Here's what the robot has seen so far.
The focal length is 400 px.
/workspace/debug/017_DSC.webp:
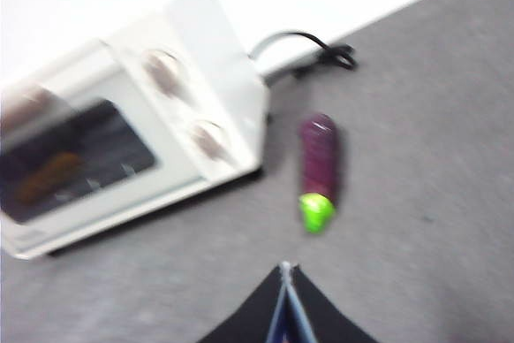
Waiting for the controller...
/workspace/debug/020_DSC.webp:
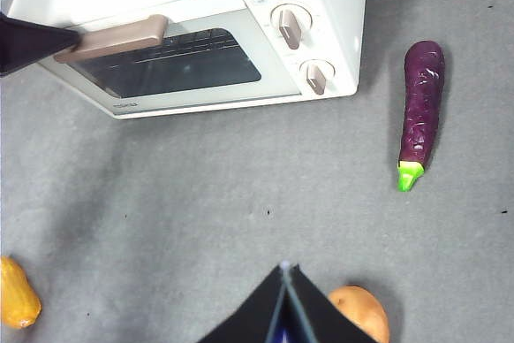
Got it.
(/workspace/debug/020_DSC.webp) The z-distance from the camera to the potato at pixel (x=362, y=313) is 0.353 metres.
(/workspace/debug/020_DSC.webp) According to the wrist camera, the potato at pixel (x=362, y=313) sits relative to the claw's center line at 0.151 metres down.
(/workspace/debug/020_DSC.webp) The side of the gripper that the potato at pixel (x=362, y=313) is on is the right.
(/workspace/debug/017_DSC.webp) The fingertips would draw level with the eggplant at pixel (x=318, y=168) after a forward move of 0.246 metres.
